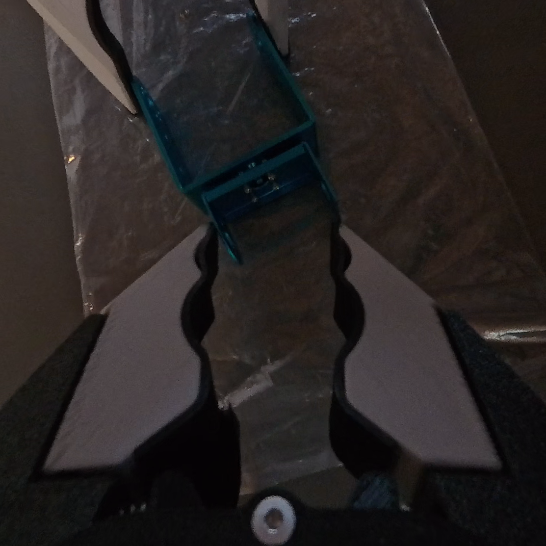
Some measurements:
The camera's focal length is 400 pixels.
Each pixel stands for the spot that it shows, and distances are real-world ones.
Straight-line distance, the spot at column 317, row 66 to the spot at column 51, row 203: 13.5 centimeters.
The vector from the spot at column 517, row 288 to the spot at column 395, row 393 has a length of 9.4 centimeters.
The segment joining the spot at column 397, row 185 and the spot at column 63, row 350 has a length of 12.8 centimeters.
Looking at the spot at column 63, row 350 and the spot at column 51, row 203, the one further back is the spot at column 51, row 203.
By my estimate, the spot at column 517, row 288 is 14.0 centimeters from the camera.
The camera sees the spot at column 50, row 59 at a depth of 19.9 centimeters.
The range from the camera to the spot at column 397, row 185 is 15.5 centimeters.
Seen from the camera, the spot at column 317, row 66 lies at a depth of 17.1 centimeters.
